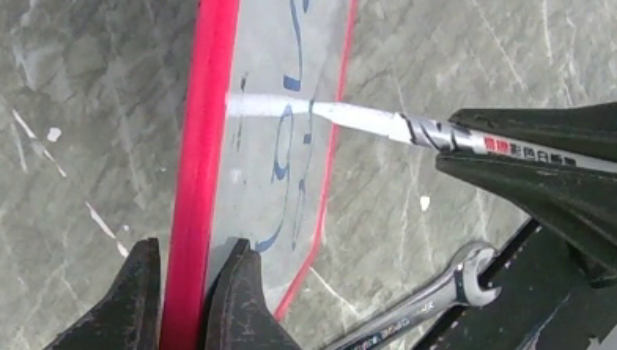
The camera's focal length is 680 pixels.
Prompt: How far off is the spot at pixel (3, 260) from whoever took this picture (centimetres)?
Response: 31.2 cm or so.

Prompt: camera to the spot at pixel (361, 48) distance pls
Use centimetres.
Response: The depth is 42.1 cm.

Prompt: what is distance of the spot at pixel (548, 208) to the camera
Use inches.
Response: The spot at pixel (548, 208) sits about 9.5 in away.

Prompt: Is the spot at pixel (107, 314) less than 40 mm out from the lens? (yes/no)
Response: No.

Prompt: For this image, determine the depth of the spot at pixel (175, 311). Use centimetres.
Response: Somewhere near 10.3 cm.

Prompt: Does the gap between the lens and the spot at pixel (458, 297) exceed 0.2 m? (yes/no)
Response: Yes.

